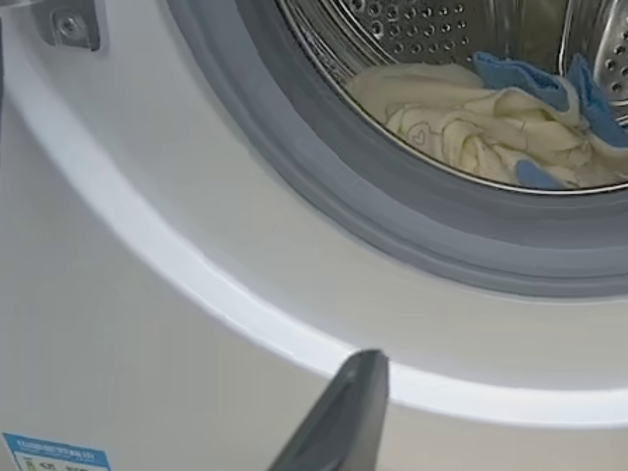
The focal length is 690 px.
Q1. Report the depth value at the point at (475, 224). Tell me briefly.
A1. Somewhere near 0.332 meters.

Q2. Which one's nearer, the point at (153, 366) or the point at (447, 197)? Tell me briefly.
A2. The point at (447, 197), I think.

Q3. In this photo, does the point at (621, 156) lie less than 0.6 meters from the point the shot was taken from? Return a boolean.
A3. True

